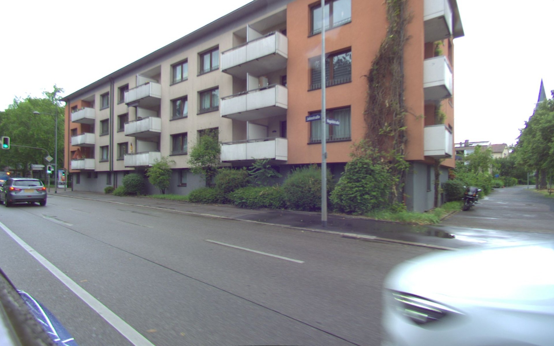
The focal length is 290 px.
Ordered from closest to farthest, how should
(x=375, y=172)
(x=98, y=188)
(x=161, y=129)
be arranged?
(x=375, y=172)
(x=161, y=129)
(x=98, y=188)

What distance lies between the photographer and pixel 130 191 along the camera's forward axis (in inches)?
959

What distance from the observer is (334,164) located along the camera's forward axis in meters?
14.7

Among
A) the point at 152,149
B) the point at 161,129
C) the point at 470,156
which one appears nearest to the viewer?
the point at 161,129

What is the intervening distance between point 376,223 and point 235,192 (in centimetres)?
764

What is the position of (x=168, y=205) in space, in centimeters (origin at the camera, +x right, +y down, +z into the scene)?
(-635, 199, 1764)

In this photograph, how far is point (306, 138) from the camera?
49.3 ft

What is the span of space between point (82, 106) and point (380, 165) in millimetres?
37131

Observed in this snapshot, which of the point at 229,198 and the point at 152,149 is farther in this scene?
the point at 152,149

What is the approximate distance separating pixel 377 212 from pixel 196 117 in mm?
14459

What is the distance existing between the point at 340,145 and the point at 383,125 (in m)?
2.14

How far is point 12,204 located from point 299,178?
1498 centimetres

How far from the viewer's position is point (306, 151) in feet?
49.4

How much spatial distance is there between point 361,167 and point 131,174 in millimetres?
23831

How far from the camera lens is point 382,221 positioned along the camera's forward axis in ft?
34.6

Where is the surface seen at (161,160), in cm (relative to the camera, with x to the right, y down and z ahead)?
(-917, -94, 2372)

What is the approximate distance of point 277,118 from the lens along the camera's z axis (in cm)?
1758

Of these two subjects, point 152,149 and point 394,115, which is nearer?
point 394,115

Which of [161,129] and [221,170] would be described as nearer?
[221,170]

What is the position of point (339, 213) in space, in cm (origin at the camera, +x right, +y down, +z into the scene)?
(282, 170, 1219)

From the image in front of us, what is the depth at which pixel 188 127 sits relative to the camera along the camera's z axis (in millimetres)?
21512

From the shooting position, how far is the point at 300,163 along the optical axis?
15.2 metres

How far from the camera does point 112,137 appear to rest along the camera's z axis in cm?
2959
